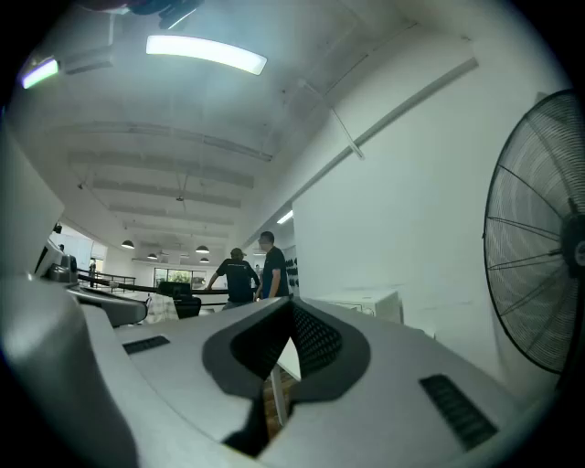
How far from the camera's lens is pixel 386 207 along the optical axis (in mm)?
770

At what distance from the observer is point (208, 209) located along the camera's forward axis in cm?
411.7

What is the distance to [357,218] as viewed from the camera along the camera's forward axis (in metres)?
0.947

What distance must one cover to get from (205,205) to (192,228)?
5.475 feet

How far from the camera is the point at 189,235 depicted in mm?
4832

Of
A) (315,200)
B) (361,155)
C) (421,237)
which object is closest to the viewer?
(421,237)

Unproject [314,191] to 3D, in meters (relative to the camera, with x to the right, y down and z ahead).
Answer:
(0.221, -0.415, 1.393)

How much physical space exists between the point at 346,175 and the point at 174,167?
3.501m

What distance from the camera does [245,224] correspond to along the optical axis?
3.546 m

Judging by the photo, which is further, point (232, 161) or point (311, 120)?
point (232, 161)

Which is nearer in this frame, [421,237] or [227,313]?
[227,313]

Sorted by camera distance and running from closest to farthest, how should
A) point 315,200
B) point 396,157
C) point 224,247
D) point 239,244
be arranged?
point 396,157 < point 315,200 < point 239,244 < point 224,247

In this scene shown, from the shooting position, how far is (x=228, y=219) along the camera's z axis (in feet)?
15.993

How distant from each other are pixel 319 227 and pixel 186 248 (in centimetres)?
588.8

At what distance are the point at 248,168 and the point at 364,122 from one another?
271.9cm

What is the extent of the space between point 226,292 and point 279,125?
2.716 metres

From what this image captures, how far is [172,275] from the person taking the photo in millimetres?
4288

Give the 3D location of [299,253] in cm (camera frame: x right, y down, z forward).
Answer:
(6.4, 24.8, 151.3)

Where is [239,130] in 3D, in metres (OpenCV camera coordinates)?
(-0.897, -1.664, 1.883)

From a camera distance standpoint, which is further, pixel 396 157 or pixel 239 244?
pixel 239 244

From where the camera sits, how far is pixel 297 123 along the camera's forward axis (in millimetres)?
1811

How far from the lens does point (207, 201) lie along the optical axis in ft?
11.780

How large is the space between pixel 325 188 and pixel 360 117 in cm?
70.5
